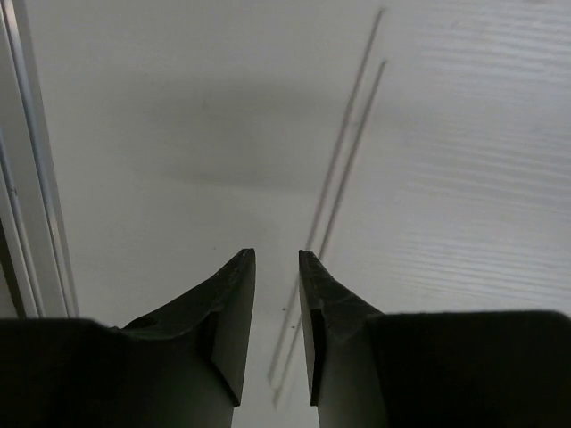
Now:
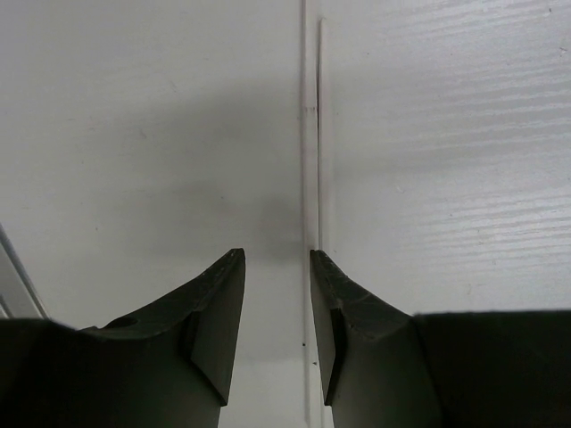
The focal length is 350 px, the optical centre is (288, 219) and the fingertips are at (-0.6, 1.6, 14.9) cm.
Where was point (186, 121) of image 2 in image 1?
[245, 105]
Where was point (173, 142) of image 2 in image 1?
[228, 119]
